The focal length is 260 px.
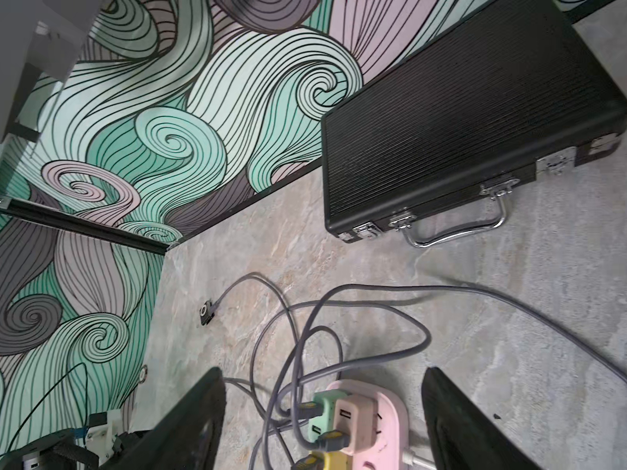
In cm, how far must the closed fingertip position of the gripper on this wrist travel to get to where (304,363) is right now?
31.7

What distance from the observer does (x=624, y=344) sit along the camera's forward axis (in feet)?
0.687

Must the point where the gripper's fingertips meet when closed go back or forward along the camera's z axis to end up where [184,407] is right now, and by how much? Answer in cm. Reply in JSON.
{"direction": "back", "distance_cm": 1.8}

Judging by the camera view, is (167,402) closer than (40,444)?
No

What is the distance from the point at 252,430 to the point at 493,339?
1.172 feet

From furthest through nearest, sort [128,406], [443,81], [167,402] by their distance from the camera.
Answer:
[128,406] > [167,402] > [443,81]

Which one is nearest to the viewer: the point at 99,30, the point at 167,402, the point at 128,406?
the point at 99,30

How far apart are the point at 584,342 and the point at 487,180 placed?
15.5 cm

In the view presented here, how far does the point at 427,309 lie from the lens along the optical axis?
307 mm

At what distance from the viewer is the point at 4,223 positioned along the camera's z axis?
1.983 ft

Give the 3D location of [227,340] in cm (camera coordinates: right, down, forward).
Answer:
(-16.2, 18.7, 50.5)

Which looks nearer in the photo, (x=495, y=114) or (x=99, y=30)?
(x=495, y=114)

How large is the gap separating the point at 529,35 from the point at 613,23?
101 mm

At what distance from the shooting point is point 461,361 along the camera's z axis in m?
0.272

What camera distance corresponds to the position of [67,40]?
0.683ft

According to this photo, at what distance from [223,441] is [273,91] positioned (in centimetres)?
53.7

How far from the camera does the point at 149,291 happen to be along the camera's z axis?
0.795m

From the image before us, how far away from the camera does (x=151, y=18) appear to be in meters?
0.337

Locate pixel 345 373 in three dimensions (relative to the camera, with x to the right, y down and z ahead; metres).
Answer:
(0.042, 0.168, 0.345)

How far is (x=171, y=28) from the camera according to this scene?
347 mm

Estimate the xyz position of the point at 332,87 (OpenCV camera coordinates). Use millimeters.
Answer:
(30, -220, 420)

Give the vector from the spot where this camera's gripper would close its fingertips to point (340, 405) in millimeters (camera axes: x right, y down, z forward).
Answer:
(24, 106, 163)

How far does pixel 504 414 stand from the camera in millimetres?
240

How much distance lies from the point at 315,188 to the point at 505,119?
0.298m

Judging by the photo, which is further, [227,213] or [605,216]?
[227,213]

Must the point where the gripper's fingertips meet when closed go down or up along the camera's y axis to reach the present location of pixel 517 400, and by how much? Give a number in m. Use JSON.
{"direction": "down", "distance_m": 0.090}

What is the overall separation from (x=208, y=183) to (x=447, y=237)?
51.1 centimetres
